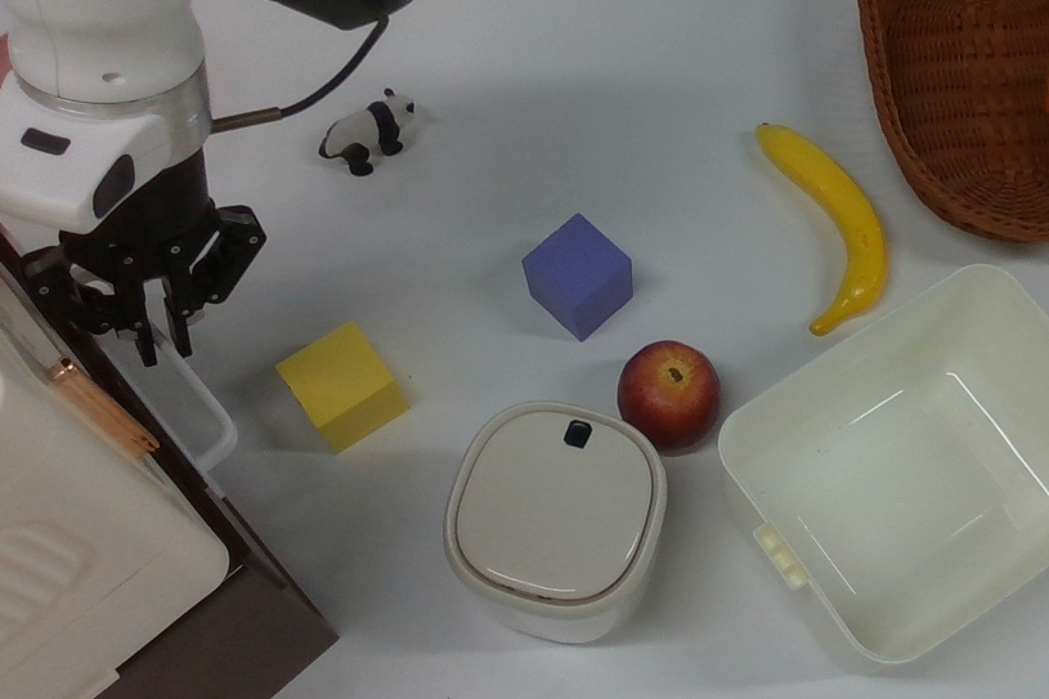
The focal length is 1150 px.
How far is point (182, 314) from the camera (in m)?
0.705
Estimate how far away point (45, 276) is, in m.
0.635
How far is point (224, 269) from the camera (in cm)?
69.7
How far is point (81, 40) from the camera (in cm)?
51.4
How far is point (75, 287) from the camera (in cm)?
65.8
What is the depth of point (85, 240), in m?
0.628
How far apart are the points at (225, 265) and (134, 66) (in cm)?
18.4
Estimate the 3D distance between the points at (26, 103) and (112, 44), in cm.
6.2
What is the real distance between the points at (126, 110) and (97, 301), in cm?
18.2
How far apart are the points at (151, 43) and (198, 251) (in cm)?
17.3
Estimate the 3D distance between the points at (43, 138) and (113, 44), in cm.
6.0
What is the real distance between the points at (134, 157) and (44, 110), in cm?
4.4
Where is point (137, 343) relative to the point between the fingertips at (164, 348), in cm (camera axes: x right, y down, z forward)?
-0.6, -0.4, -2.5
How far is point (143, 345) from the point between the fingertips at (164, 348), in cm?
2.6
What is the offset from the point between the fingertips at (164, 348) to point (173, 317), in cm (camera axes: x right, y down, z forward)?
1.4, -2.0, -1.9
